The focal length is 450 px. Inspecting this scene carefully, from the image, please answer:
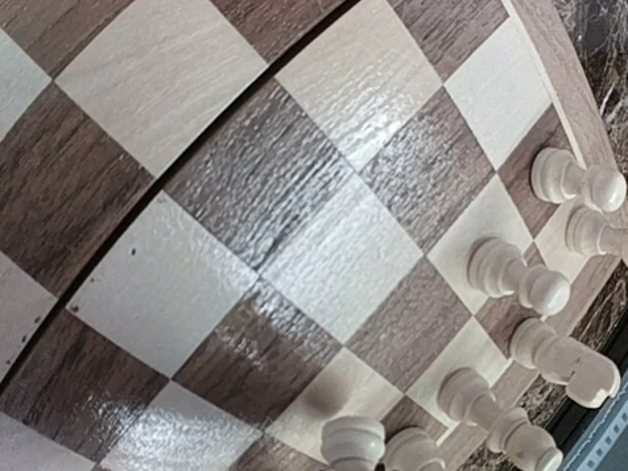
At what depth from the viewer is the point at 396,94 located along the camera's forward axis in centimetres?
9.6

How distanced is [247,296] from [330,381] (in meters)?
0.034

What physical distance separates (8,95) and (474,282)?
118 mm

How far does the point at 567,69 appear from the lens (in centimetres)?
11.6

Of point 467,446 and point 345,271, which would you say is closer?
point 345,271

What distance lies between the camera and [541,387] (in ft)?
0.653

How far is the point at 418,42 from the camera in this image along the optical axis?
3.74 inches

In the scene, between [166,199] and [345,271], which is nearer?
[166,199]

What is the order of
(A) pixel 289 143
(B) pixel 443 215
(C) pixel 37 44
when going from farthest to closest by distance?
(B) pixel 443 215, (A) pixel 289 143, (C) pixel 37 44

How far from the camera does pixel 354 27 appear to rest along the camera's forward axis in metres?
0.088

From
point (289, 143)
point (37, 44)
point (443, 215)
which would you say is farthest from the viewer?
point (443, 215)

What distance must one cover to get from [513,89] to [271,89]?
0.219 ft

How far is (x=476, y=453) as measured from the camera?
0.630 feet

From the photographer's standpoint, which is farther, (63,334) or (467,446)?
(467,446)

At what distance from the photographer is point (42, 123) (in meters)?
0.071

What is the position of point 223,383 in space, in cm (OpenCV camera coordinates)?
(-2.1, 3.4, 9.9)

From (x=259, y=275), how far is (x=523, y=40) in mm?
92

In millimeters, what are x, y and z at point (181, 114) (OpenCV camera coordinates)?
(-25, -23, 80)

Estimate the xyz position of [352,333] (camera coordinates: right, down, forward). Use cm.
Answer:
(0.9, 2.4, 10.9)

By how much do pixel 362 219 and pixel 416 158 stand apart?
0.019 metres

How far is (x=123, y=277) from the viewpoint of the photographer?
0.084m

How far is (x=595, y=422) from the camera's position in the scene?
0.238m

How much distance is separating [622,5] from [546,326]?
0.503ft
